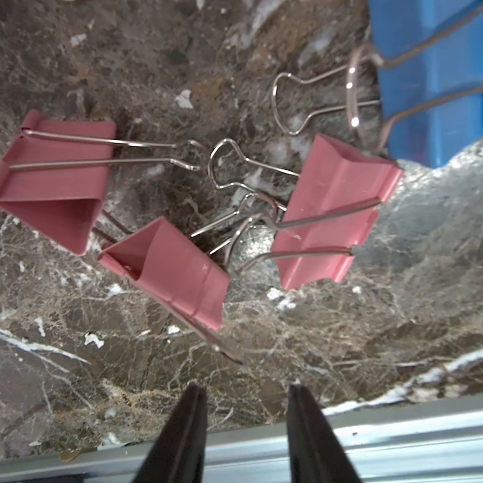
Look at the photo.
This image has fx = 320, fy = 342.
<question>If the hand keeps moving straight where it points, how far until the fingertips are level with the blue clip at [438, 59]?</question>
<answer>3.2 centimeters</answer>
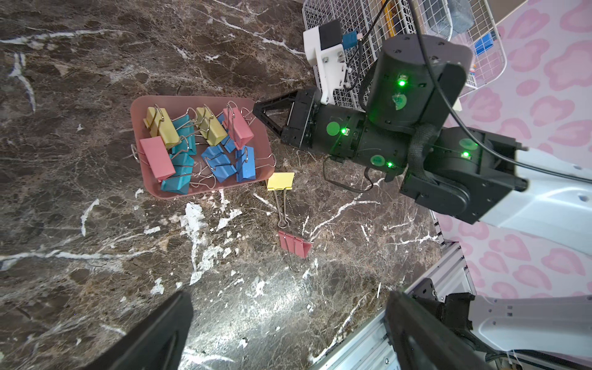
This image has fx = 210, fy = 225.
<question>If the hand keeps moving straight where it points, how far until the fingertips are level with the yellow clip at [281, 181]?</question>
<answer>27.4 centimeters</answer>
